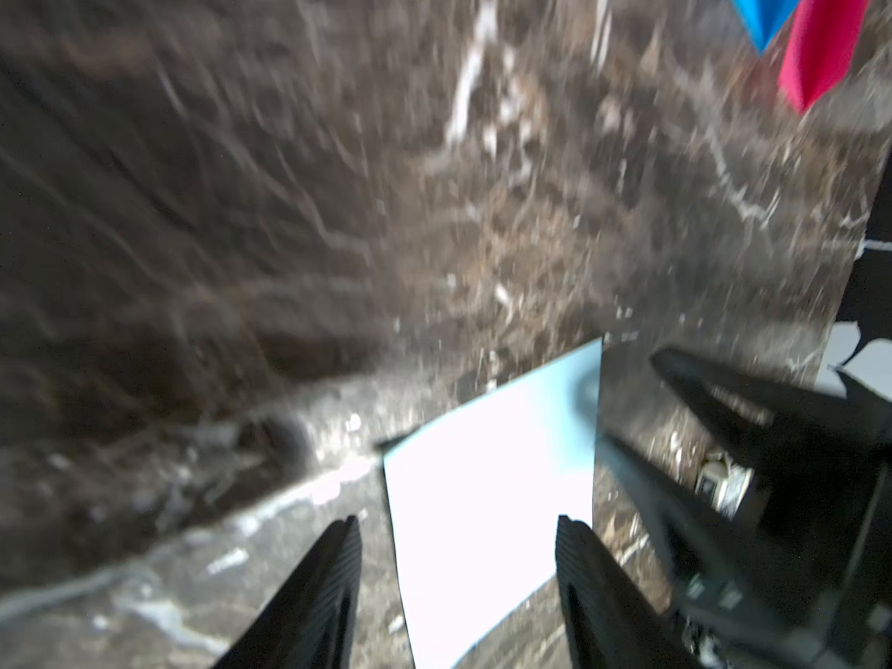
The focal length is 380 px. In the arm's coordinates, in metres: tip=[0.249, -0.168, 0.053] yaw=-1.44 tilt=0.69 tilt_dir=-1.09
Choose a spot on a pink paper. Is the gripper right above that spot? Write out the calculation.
Pink paper: at (825, 33)
Going straight down, the gripper lands at: (391, 464)
Offset right in the picture ≈ 0.312 m
Offset up in the picture ≈ 0.184 m
Picture right, in the arm's axes = (cos(yaw), sin(yaw)) = (cos(-1.44), sin(-1.44)) = (0.130, -0.991)
Picture up, in the arm's axes = (-sin(yaw), cos(yaw)) = (0.991, 0.130)
Move = offset right × picture right + offset up × picture up = 0.312 × (0.130, -0.991) + 0.184 × (0.991, 0.130) = (0.223, -0.285) m
Goal = tip + move = (0.249, -0.168) + (0.223, -0.285) = (0.472, -0.453) m
Length of the move = √(0.223² + (-0.285)²) = 0.362 m
Lined up (within 0.02 m)? 0.362 ≥ 0.02, so no
